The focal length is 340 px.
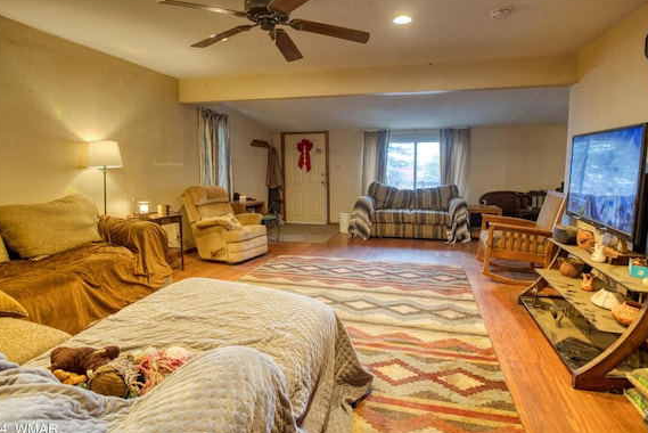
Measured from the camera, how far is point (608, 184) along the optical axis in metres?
2.16

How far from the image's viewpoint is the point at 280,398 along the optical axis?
0.90m

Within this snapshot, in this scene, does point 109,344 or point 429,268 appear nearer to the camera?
point 109,344

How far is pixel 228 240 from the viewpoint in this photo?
4.08 meters

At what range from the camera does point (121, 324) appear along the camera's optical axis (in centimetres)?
141

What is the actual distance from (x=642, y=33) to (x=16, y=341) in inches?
154

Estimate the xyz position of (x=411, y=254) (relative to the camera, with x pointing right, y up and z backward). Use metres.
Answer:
(1.18, -0.51, -4.61)

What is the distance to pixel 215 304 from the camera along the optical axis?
1.57 metres

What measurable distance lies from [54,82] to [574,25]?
4.32m

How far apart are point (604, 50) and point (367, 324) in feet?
9.77

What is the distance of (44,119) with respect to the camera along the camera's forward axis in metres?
2.93

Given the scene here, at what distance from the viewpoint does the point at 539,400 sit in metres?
1.70

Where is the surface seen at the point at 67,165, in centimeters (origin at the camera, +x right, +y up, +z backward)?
(-232, 46, -315)

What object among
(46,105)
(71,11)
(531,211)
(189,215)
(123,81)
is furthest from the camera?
(531,211)

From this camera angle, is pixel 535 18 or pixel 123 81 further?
pixel 123 81

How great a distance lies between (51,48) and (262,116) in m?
3.45

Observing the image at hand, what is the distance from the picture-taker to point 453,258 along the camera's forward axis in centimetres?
441

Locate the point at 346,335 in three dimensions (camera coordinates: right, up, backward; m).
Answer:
(0.11, -0.59, -1.72)

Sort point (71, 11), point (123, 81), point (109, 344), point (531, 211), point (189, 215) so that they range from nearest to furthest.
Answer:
point (109, 344), point (71, 11), point (123, 81), point (189, 215), point (531, 211)

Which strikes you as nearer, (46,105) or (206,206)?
(46,105)

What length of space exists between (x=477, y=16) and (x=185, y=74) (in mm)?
3301

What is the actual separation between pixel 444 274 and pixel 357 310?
139 cm

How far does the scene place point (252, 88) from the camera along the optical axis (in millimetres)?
4237
